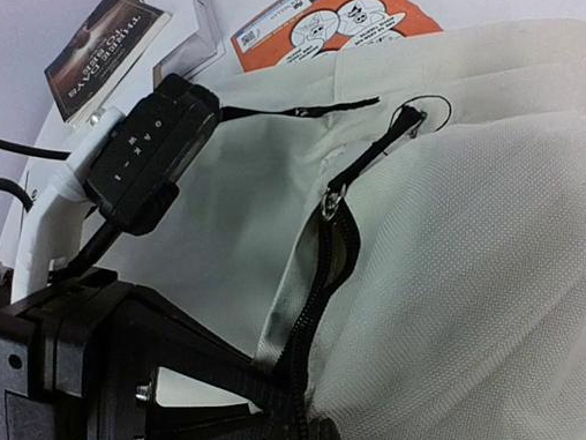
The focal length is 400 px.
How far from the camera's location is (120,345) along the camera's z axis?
4.39 inches

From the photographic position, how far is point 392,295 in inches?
5.17

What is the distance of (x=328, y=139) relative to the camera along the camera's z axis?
20.6 centimetres

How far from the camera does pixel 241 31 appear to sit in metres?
0.313

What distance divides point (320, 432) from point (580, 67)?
19.0 cm

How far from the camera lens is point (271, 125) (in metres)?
0.223

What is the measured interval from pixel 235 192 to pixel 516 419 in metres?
0.186

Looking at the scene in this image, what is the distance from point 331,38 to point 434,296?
0.202 metres

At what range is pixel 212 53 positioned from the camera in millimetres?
352

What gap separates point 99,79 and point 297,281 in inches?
13.12

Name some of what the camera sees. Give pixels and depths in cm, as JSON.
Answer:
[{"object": "orange booklet", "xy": [331, 7], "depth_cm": 26.9}, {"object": "dark book", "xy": [106, 53], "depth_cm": 37.6}]

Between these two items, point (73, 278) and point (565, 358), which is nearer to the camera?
point (565, 358)

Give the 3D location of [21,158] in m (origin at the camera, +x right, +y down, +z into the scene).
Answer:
(-0.420, -0.097, 0.513)

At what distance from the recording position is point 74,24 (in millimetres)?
546

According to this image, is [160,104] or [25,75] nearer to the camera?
[160,104]

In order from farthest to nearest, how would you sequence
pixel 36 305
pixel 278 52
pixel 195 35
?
1. pixel 195 35
2. pixel 278 52
3. pixel 36 305

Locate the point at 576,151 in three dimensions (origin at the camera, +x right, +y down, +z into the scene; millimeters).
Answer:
(106, -27, 122)

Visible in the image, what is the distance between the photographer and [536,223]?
0.120m
